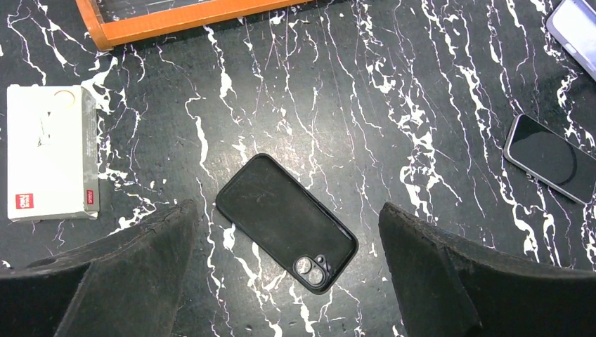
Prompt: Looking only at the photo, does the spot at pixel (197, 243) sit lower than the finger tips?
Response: yes

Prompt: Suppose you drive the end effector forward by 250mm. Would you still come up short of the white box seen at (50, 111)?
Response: no

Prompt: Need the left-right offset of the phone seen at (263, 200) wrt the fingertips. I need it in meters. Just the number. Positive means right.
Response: -0.027

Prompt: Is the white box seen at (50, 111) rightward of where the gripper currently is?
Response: no

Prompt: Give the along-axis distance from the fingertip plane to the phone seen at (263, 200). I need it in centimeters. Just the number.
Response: 9.7

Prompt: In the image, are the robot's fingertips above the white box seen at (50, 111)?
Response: no

